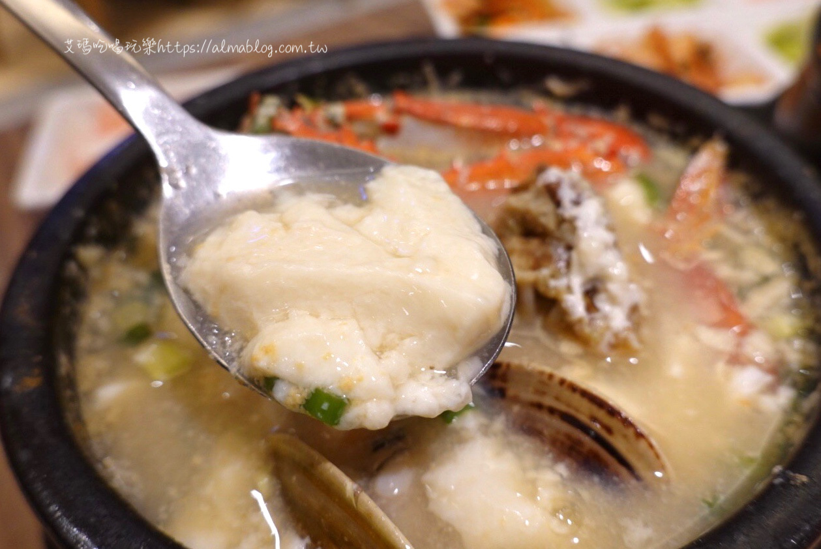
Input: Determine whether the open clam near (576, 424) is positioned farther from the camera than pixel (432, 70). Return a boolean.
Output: false
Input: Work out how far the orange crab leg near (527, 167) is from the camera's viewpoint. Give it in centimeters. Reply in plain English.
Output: The range from the camera to the orange crab leg near (527, 167) is 21.5 centimeters.
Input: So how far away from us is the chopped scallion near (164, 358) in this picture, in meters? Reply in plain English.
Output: The distance between the lens and the chopped scallion near (164, 358) is 0.183 meters.
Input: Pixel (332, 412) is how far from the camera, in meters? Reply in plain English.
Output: Seen from the camera, pixel (332, 412) lies at a depth of 0.141 meters.
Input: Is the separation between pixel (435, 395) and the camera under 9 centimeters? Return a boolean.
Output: false
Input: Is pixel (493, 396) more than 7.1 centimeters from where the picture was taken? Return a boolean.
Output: true
